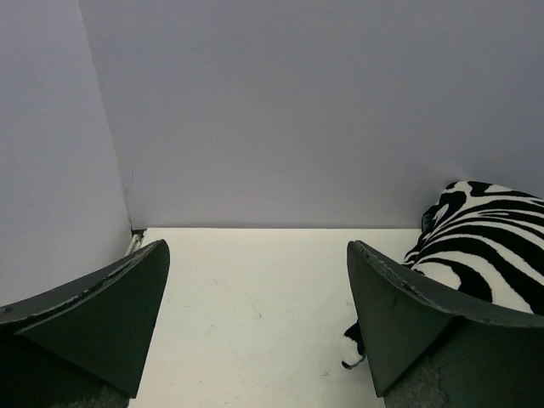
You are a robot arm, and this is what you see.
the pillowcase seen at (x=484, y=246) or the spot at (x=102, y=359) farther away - the pillowcase seen at (x=484, y=246)
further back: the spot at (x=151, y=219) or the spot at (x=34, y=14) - the spot at (x=151, y=219)
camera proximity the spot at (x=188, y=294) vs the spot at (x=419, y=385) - the spot at (x=419, y=385)
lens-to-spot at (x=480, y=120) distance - 29 inches
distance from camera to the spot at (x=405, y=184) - 33 inches
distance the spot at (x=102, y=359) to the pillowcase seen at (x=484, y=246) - 24 inches
